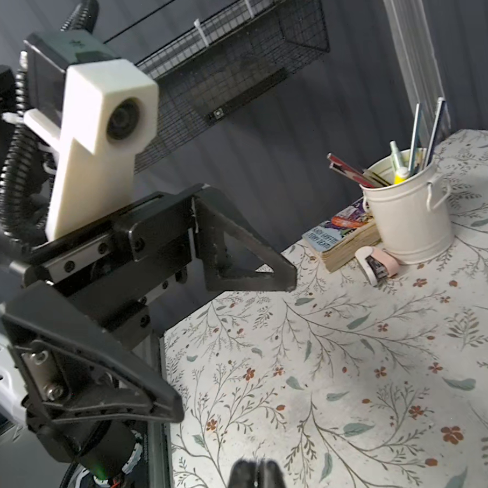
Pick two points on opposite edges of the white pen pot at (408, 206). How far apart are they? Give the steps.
Actual size ≈ 11.0 cm
Opposite edges: (402, 181), (428, 260)
Size in the image = √((428 - 402)² + (260 - 181)²) = 83 px
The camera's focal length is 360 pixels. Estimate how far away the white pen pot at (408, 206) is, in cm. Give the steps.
Depth = focal length · actual size / size in the image = 360 · 11.0 / 83 = 47.7 cm
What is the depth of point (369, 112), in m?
0.750
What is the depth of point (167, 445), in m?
0.479
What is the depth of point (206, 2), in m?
0.596
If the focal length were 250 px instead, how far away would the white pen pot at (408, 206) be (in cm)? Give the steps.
Depth = focal length · actual size / size in the image = 250 · 11.0 / 83 = 33.1 cm
